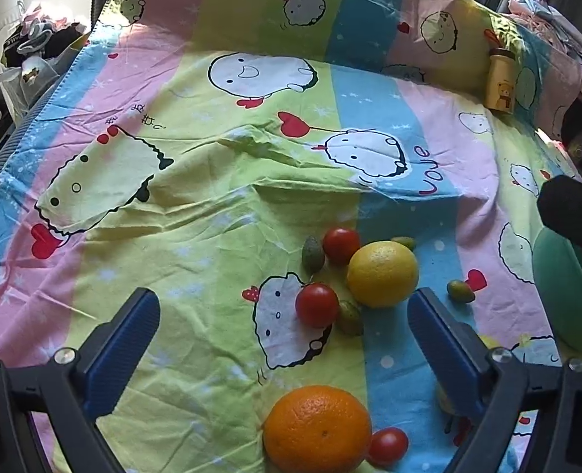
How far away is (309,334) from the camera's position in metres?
0.225

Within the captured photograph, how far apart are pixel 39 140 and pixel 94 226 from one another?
16.6cm

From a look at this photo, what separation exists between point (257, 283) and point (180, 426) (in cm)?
11.4

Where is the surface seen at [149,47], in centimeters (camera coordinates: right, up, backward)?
(-22.8, 29.6, -38.5)

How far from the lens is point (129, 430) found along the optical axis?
0.513ft

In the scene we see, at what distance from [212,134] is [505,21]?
73.3cm

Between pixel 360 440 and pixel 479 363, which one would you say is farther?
pixel 360 440

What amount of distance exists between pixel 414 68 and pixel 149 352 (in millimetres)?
626

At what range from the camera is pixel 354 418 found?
0.149m

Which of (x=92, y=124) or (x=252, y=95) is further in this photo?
(x=252, y=95)

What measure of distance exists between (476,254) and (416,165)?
4.97 inches

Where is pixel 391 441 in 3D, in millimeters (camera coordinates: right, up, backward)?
(66, -139, -164)

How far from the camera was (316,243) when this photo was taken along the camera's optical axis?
25.2cm

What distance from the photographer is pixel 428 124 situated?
1.290 ft

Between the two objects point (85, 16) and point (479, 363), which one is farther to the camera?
point (85, 16)

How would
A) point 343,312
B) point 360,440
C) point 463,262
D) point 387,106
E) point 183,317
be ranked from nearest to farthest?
point 360,440 → point 183,317 → point 343,312 → point 463,262 → point 387,106

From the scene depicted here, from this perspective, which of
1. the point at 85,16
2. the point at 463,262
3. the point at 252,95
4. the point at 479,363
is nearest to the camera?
the point at 479,363

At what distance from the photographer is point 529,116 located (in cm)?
56.8

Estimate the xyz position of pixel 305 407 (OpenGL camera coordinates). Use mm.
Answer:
(8, -96, -153)

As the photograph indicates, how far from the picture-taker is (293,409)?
0.502ft

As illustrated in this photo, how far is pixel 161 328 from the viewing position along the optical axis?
0.198 metres

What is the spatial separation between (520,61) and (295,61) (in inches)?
21.82

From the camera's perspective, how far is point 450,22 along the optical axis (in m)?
0.440
